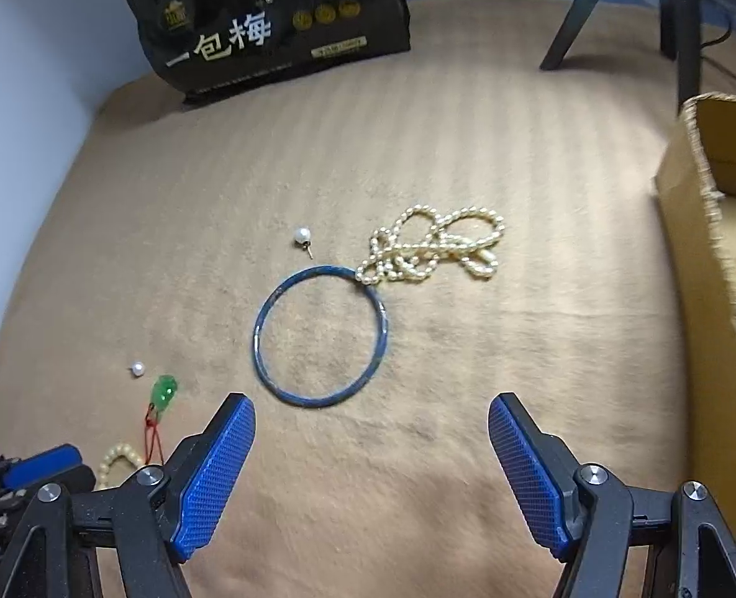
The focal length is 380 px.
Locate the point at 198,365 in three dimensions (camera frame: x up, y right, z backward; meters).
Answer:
(-0.036, -0.093, -0.193)

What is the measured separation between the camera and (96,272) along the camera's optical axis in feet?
0.867

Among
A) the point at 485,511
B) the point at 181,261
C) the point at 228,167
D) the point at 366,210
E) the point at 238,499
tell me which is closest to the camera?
the point at 485,511

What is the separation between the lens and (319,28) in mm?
247

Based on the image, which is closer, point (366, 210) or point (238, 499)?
point (238, 499)

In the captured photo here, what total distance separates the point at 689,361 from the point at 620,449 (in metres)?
0.050

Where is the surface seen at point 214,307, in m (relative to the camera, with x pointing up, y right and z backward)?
(-0.005, -0.087, -0.205)

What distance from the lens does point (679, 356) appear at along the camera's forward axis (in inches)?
4.79

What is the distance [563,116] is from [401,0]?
0.512 feet

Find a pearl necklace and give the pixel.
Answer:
(433, 251)

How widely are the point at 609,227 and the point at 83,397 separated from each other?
1.125 ft

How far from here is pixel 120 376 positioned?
0.208 meters

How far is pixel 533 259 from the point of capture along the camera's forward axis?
0.162m

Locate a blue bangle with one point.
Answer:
(322, 336)

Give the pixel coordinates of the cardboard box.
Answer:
(709,269)

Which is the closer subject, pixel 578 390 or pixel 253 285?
pixel 578 390

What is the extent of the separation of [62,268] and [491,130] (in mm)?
394

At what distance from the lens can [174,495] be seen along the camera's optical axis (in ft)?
0.219

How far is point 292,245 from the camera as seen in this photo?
8.15 inches

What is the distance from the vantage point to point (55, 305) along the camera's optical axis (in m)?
0.271
